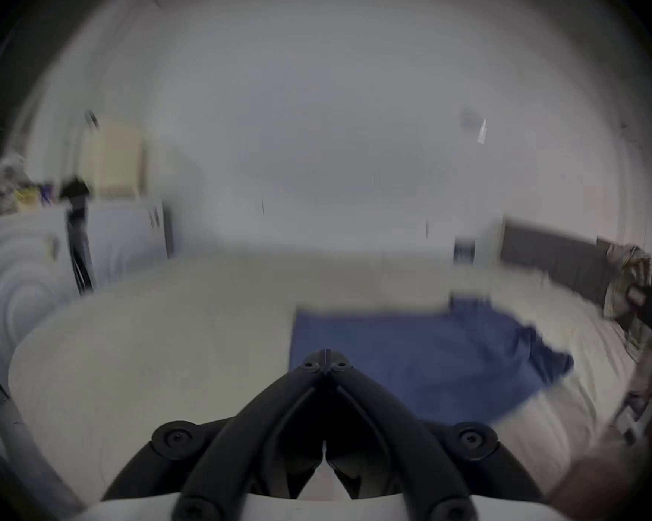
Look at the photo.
Estimate how far from the lens the point at 391,132 is. (in centimeters) Reply in plain English. Roughly 105 cm from the viewpoint.
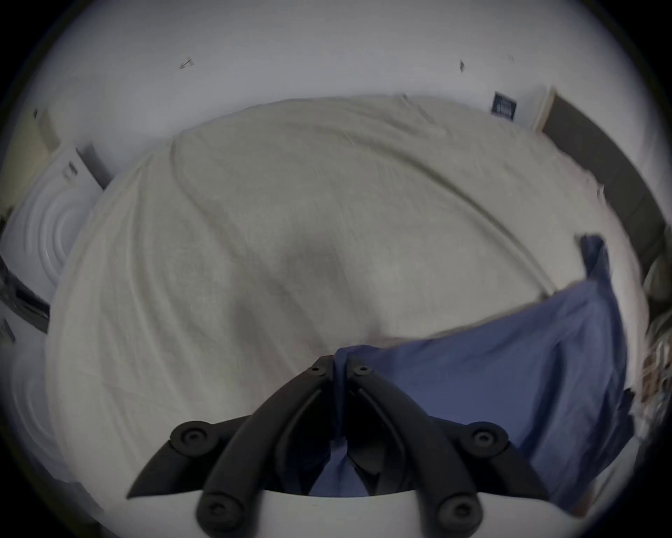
Estimate how far from the lens the point at 239,230 is. (in centimeters) Reply in plain English. Roughly 19 cm from the viewpoint.
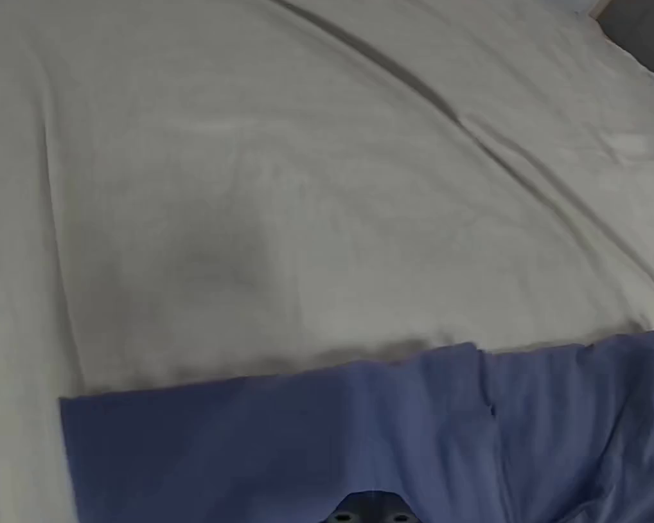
Estimate how far from the lens the point at 498,293 is. (in centimeters) Reply in plain English. Roughly 22 cm from the viewpoint.
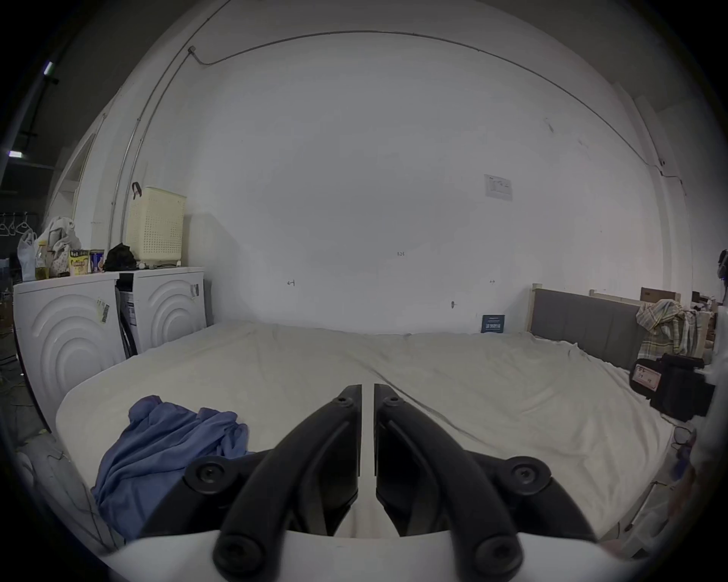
Estimate how far from the lens the point at 490,321 is. (in centimeters) Reply in plain English. Roughly 125 cm from the viewpoint.
